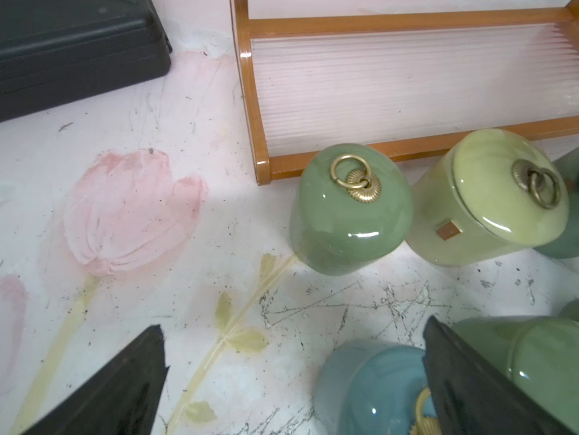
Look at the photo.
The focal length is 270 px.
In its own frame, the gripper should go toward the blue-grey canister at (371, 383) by four centimetres to the right and five centimetres down.
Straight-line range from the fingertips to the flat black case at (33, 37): twenty-eight centimetres.
